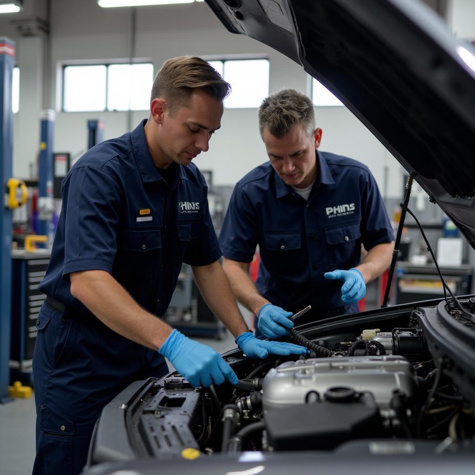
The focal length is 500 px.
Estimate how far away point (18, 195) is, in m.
3.455
